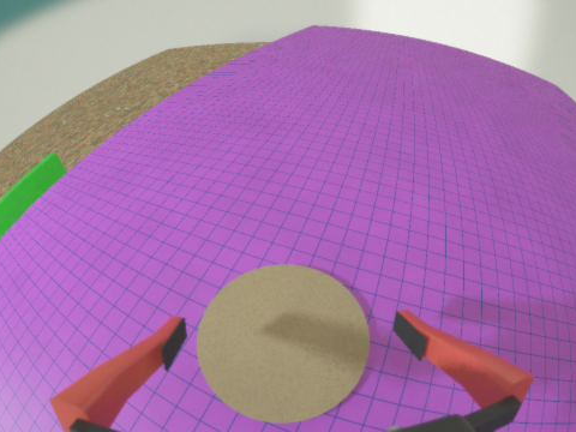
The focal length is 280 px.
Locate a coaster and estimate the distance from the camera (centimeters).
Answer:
(283, 343), 14.4 centimeters

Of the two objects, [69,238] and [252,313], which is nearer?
[252,313]

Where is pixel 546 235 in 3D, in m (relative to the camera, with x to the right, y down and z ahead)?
(0.254, 0.019, 0.191)

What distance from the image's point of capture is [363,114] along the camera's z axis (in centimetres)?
34.3

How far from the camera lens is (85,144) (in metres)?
1.934

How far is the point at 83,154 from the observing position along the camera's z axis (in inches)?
71.43

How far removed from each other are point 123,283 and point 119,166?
0.568 ft

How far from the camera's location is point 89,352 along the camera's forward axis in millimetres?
135

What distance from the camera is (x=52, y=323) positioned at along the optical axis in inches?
5.73

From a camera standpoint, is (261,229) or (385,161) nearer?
(261,229)

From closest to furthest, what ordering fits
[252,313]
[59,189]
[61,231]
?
[252,313], [61,231], [59,189]

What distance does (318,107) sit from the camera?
359 millimetres

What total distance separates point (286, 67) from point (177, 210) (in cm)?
41.3

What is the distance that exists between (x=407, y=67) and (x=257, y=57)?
346mm

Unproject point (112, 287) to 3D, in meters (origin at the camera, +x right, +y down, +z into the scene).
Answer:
(-0.128, 0.053, 0.172)

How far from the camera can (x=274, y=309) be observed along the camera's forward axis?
0.160 metres

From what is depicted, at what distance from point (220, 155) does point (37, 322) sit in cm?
23.8

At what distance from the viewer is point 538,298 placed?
0.150 metres
